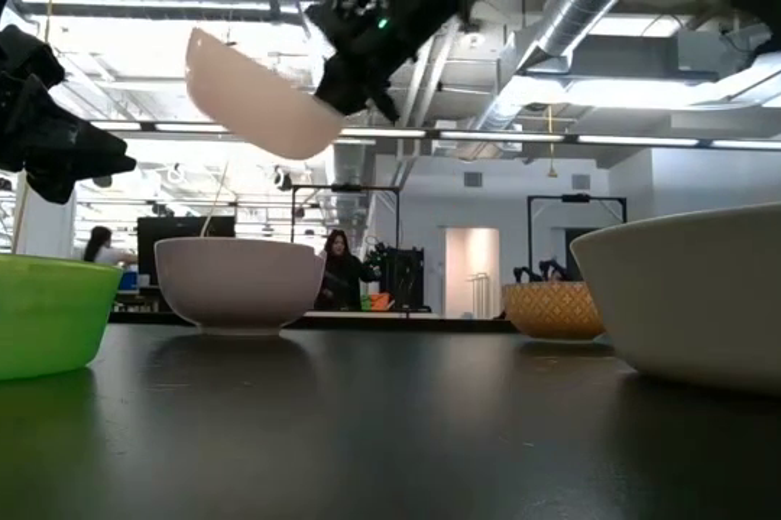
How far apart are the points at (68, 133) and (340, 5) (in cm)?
31.0
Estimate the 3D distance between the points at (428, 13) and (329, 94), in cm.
13.5
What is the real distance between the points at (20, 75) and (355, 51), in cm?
29.7
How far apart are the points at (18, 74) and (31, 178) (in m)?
0.095
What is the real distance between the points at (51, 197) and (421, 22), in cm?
41.8
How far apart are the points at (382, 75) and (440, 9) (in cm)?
8.9
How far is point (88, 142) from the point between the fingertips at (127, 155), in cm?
3.4
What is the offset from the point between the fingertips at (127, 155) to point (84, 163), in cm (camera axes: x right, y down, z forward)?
-4.1, 0.7, 0.5
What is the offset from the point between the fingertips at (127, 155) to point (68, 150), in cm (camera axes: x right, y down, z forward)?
-3.0, 0.4, -3.5
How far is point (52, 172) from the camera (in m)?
0.415
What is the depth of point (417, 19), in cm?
50.1
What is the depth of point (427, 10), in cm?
49.9
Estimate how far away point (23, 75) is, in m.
0.401
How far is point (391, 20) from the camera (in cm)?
50.4
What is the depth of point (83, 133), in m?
0.385
